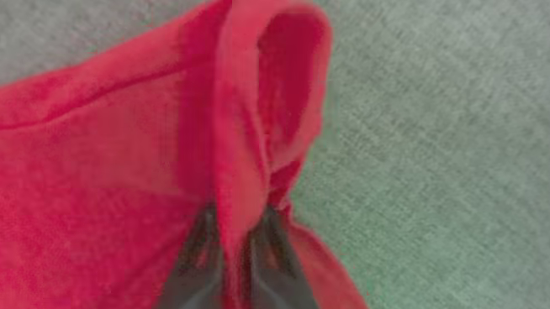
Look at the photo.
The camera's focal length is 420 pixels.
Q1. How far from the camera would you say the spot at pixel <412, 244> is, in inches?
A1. 4.3in

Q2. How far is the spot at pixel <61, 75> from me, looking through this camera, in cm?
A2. 8.1cm

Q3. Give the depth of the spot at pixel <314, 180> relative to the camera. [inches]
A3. 3.9in

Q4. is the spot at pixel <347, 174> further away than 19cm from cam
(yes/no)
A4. No

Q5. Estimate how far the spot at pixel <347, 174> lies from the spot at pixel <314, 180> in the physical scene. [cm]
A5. 0.8cm

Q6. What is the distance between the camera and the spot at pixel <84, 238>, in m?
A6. 0.088m

